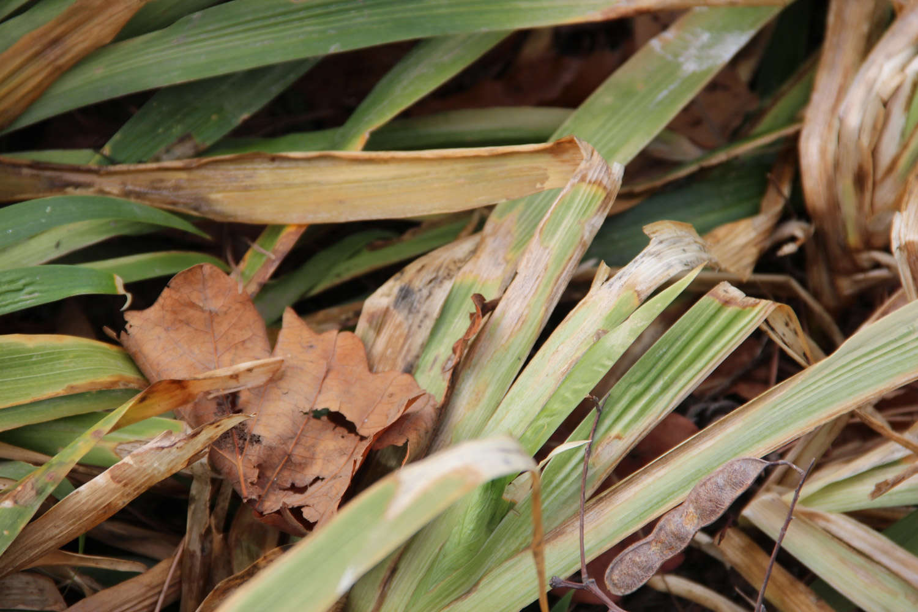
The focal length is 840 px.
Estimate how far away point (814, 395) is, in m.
0.269
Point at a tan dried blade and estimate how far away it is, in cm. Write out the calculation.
Location: (410, 305)
Edge pixels: (370, 368), (475, 234)
Size in the image = √((475 − 370)² + (368 − 234)²) = 170 px
Actual size ≈ 6.4 cm
Distance from the camera = focal length × actual size / size in the image = 840 × 6.4 / 170 = 31.6 cm
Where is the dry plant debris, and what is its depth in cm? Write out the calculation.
Location: (286, 407)
Edge pixels: (153, 305), (363, 459)
Size in the image = √((363 − 153)² + (459 − 305)²) = 260 px
Actual size ≈ 8.9 cm
Distance from the camera = focal length × actual size / size in the image = 840 × 8.9 / 260 = 28.8 cm
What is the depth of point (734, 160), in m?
0.399
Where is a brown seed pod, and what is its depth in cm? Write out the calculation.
Location: (681, 523)
Edge pixels: (609, 589), (760, 459)
Size in the image = √((760 − 609)² + (589 − 459)²) = 199 px
Actual size ≈ 5.9 cm
Distance from the camera = focal length × actual size / size in the image = 840 × 5.9 / 199 = 24.9 cm
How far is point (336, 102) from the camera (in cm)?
42.4
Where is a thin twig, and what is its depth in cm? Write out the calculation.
Location: (584, 490)
Edge pixels: (580, 578), (593, 396)
Size in the image = √((593 − 580)² + (578 − 396)²) = 182 px
Actual size ≈ 5.3 cm
Distance from the camera = focal length × actual size / size in the image = 840 × 5.3 / 182 = 24.5 cm
